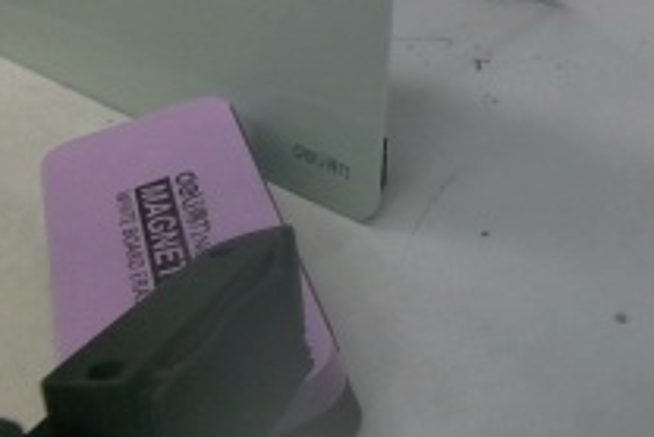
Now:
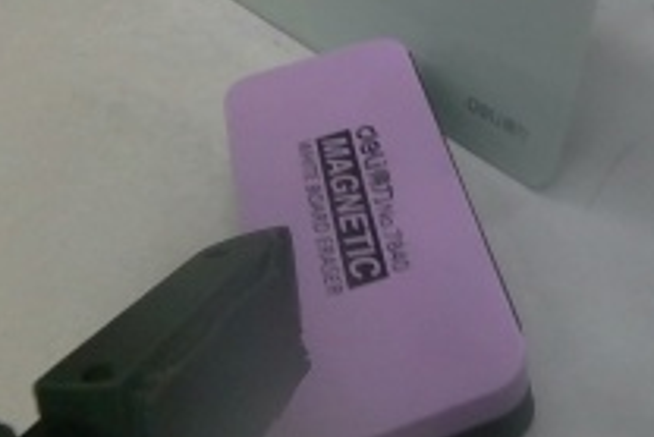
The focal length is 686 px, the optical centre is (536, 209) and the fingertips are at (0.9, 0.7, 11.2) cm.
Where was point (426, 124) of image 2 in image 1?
[245, 166]
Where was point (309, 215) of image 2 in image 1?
[125, 255]
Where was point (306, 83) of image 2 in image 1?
[125, 141]
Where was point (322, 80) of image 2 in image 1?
[142, 137]
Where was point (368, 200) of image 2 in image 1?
[184, 235]
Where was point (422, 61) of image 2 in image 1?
[245, 115]
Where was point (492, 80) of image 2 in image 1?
[310, 124]
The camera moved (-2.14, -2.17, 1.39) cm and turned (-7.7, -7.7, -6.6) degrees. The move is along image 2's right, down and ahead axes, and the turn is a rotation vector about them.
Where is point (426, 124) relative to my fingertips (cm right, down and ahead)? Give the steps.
In image 1: (245, 166)
Lens distortion: small
With the camera's turn undone = (245, 166) rotated by (7.7, 7.7, 6.6) degrees = (356, 49)
Disparity in y = 49 - 124 = -75 px
Pixels from centre = 49 - 209 = -160 px
Depth = (focal length * move down - pixels from centre * move ahead) / disparity = (686 * (-2.17) - (-160) * 1.39) / (-75) = (-1488.62 - (-222.4)) / (-75) = -1266.22 / (-75) = 16.9 cm
Right of the camera = (x - centre x) * depth / focal length = (426 - 536) * 16.9 / 686 = -2.7 cm
Down from the camera = (y - centre y) * depth / focal length = (124 - 209) * 16.9 / 686 = -2.1 cm
From the fingertips = (right, down, depth) - fingertips = (-2.7, -2.1, 16.9) - (0.9, 0.7, 11.2) = (-3.6, -2.8, 5.7) cm
Between the fingers? no
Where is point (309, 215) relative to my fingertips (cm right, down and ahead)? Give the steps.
In image 1: (125, 255)
Lens distortion: small
With the camera's turn undone = (125, 255) rotated by (7.7, 7.7, 6.6) degrees = (243, 123)
Disparity in y = 123 - 215 = -92 px
Pixels from centre = 123 - 209 = -86 px
Depth = (focal length * move down - pixels from centre * move ahead) / disparity = (686 * (-2.17) - (-86) * 1.39) / (-92) = (-1488.62 - (-119.54)) / (-92) = -1369.08 / (-92) = 14.9 cm
Right of the camera = (x - centre x) * depth / focal length = (309 - 536) * 14.9 / 686 = -4.9 cm
Down from the camera = (y - centre y) * depth / focal length = (215 - 209) * 14.9 / 686 = 0.1 cm
From the fingertips = (right, down, depth) - fingertips = (-4.9, 0.1, 14.9) - (0.9, 0.7, 11.2) = (-5.8, -0.6, 3.7) cm
Between the fingers? no
